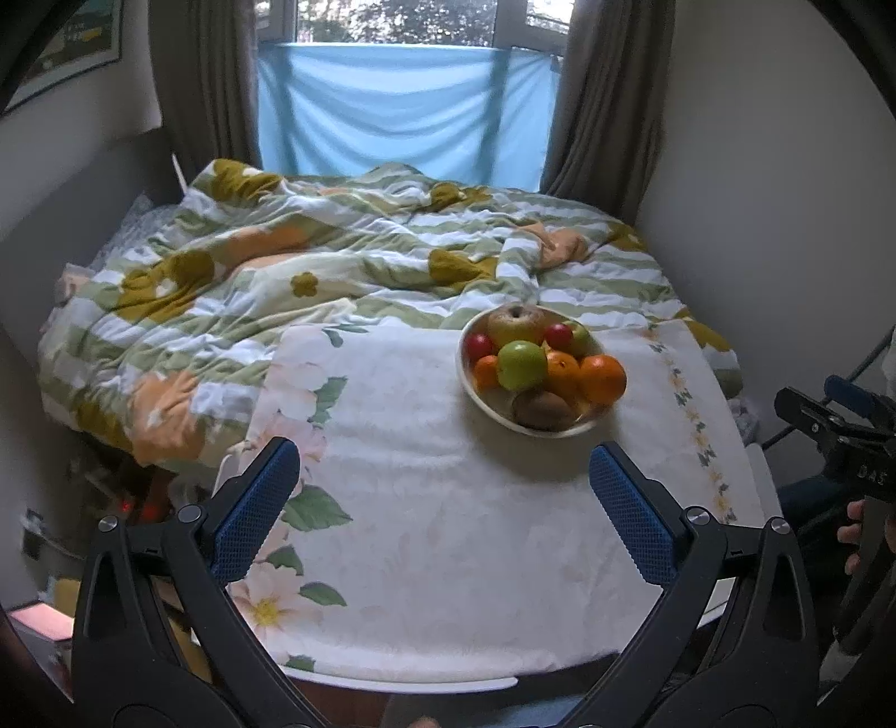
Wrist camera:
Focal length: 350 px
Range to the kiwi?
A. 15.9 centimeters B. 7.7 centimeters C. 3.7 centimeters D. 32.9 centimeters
D
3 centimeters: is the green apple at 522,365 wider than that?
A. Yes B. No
A
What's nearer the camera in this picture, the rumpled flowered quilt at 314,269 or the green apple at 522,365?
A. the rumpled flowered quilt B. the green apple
B
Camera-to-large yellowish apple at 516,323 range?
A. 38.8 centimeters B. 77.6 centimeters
A
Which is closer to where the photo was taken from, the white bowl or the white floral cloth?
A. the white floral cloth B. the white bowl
A
